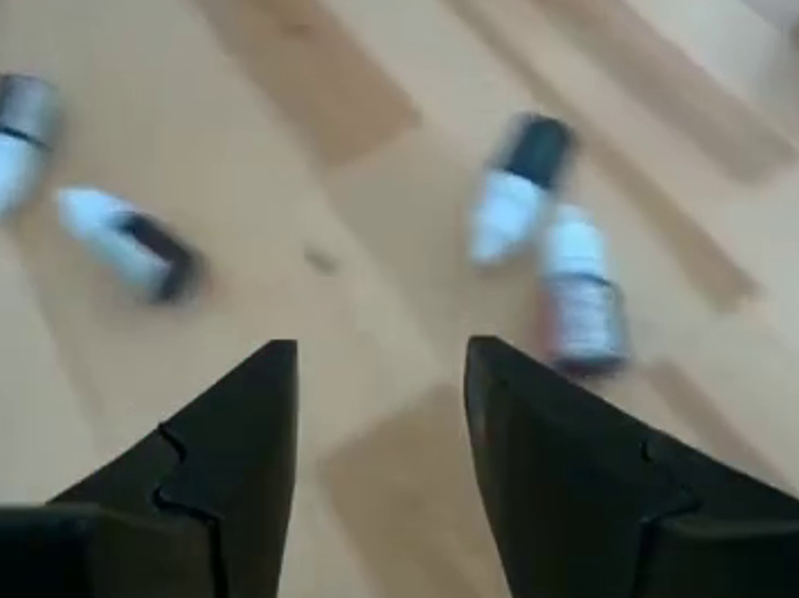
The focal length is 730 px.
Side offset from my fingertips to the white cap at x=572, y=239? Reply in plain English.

Roughly 5.8 cm right for the white cap at x=572, y=239.

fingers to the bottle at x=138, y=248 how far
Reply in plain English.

Roughly 11.3 cm.

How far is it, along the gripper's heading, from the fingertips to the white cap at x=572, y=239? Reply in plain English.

Approx. 9.0 cm.

